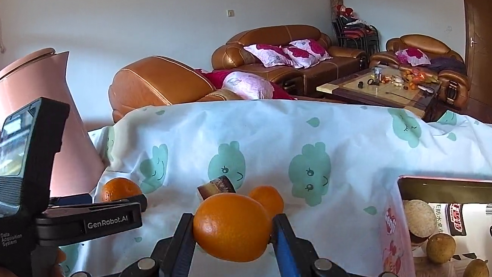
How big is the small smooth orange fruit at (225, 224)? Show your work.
Real size ≈ 3.7 cm
Endpoints: (194, 217), (270, 236)
Size in pixels = sqrt((270 - 194)^2 + (236 - 217)^2) = 78 px
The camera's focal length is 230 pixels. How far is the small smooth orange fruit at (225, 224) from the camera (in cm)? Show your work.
Depth = focal length * real size / size in pixels = 230 * 3.7 / 78 = 10.9 cm
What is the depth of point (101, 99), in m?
1.91
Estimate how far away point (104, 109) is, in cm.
196.9
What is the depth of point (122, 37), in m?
1.81
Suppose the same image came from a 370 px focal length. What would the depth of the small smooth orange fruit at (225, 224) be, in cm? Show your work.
Depth = focal length * real size / size in pixels = 370 * 3.7 / 78 = 17.6 cm
